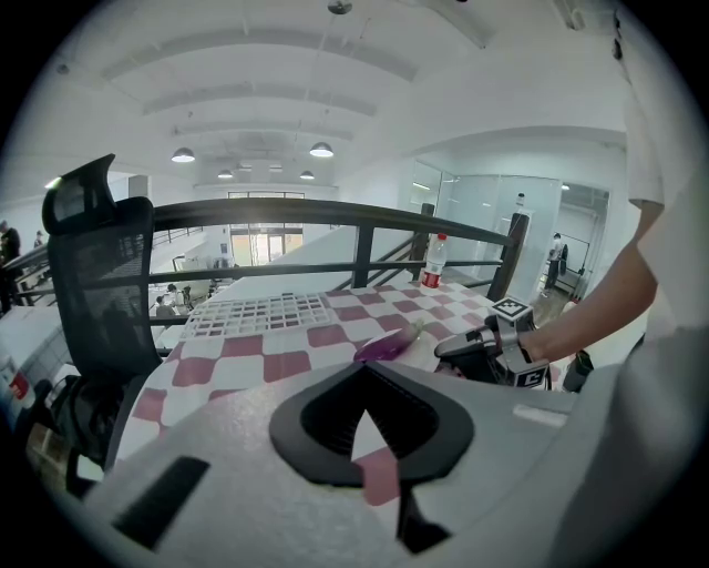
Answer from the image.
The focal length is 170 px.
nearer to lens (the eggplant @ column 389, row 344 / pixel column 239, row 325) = the eggplant @ column 389, row 344
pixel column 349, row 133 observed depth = 368 cm
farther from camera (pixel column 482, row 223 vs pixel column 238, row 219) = pixel column 482, row 223
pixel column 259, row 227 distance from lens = 472 cm
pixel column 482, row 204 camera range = 319 cm
